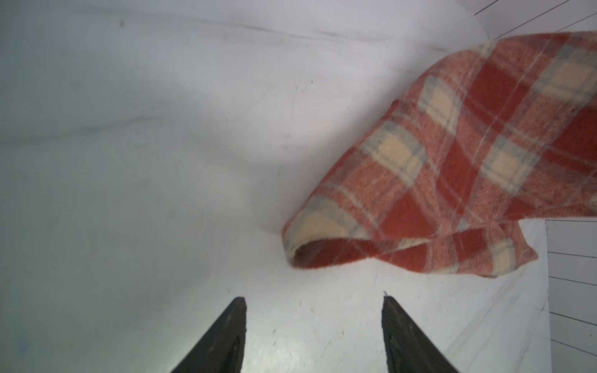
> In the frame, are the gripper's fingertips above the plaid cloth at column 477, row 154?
no
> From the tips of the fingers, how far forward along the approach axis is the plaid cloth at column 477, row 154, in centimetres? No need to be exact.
13 cm
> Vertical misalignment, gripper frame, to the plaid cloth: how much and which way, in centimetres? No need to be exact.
up by 2 cm
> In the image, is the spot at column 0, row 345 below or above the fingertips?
below
